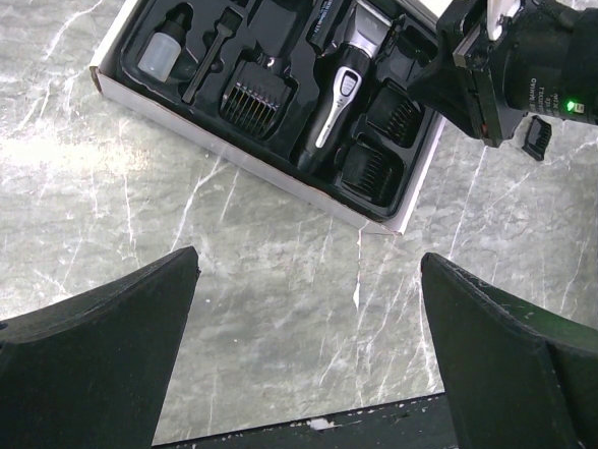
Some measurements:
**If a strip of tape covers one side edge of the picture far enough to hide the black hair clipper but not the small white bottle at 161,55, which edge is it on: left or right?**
right

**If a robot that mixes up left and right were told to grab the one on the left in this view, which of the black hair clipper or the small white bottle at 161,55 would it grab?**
the black hair clipper

